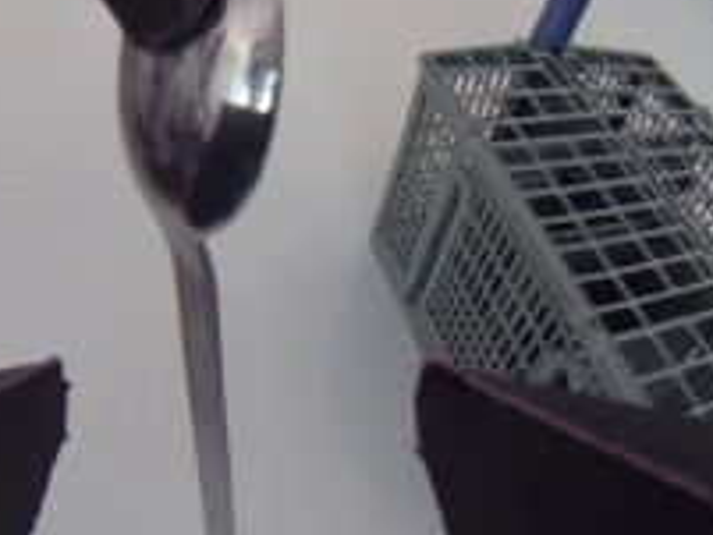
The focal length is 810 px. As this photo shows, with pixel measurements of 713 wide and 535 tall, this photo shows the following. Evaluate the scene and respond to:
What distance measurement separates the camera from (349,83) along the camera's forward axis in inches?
21.31

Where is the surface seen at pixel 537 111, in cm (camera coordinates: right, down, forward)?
(8.1, -6.7, 34.7)

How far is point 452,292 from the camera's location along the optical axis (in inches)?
14.28

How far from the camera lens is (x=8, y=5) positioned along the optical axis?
52.1 cm

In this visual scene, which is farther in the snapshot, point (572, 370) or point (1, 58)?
point (1, 58)

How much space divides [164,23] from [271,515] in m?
0.275

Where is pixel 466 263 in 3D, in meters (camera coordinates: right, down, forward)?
(0.048, -0.001, 0.350)

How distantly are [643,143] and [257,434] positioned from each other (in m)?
0.217

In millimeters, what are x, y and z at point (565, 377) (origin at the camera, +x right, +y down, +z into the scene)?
(79, 42, 297)

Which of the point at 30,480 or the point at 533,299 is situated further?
the point at 533,299

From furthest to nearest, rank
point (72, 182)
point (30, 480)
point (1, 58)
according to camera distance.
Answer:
point (1, 58) → point (72, 182) → point (30, 480)

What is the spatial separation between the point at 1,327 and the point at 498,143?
0.238 m

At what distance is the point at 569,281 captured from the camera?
280 mm

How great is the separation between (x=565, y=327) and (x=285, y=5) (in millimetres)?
402

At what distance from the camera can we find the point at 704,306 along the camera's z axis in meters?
0.289

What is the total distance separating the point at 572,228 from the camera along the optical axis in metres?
0.307

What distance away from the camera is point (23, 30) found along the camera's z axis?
50.4 cm

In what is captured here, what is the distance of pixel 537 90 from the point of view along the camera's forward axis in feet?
1.161

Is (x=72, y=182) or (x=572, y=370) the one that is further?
(x=72, y=182)

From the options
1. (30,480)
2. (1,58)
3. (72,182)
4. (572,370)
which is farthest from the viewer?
(1,58)

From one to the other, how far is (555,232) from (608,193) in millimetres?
38

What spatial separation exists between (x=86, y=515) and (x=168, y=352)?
3.56 inches

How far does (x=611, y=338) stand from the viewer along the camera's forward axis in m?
0.264
